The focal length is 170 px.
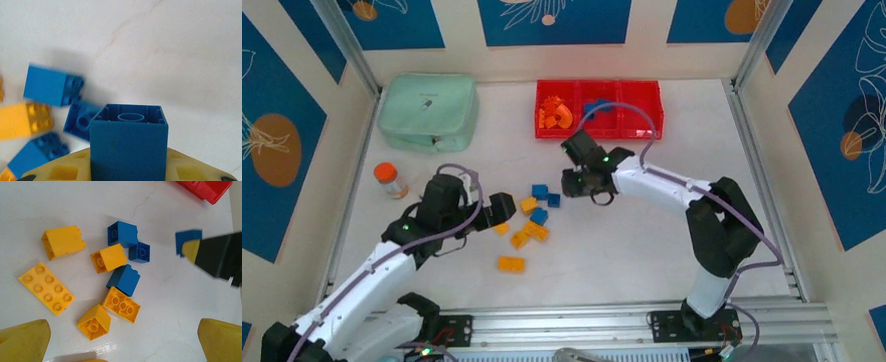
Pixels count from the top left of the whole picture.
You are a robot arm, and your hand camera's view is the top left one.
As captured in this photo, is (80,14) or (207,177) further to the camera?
(80,14)

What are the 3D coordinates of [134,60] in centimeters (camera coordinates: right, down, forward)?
(1.3, -2.9, 16.6)

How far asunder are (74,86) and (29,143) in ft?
0.22

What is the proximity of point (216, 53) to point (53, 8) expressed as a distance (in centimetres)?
16.9

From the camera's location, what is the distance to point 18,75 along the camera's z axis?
7.74 inches

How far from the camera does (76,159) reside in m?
0.08

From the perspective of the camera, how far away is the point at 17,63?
19.7 centimetres

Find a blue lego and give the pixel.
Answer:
[128,148]

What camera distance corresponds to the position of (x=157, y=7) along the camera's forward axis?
161 mm

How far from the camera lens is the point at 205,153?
152mm

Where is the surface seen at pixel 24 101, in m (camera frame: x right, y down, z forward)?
(-0.108, 0.012, 0.195)

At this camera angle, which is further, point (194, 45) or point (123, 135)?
point (194, 45)

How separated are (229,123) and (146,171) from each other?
117mm

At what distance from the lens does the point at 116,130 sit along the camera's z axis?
2.65 inches

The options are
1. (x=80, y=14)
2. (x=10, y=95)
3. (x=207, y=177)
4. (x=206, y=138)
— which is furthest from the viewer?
(x=10, y=95)

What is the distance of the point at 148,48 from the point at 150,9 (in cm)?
3.7

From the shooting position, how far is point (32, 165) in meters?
0.16

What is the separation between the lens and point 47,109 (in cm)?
18.0
